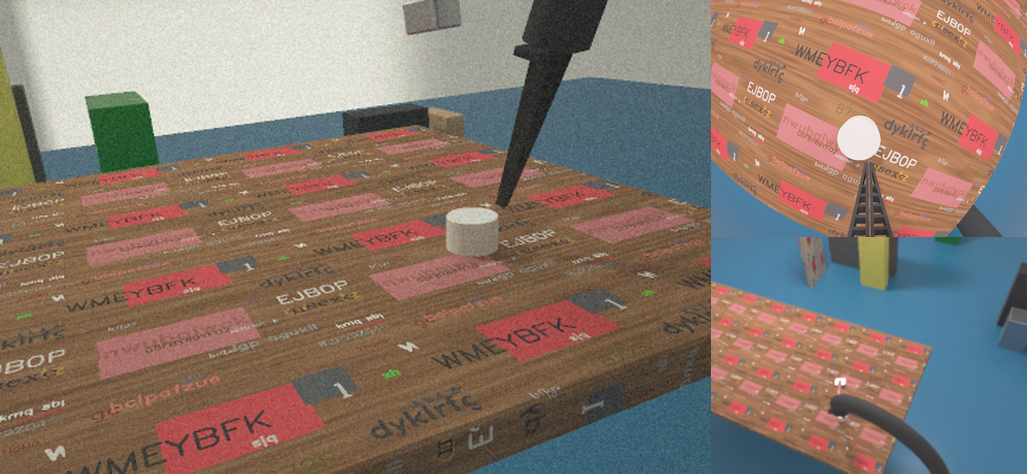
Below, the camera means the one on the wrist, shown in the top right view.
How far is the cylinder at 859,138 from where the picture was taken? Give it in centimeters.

13.9cm from the camera.

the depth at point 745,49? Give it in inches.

Maybe 5.9in.

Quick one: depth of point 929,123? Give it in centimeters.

Point 929,123 sits about 16.6cm away.

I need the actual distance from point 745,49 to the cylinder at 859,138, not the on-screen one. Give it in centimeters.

Around 20.5cm.

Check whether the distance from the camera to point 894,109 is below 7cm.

nope

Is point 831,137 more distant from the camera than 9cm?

yep

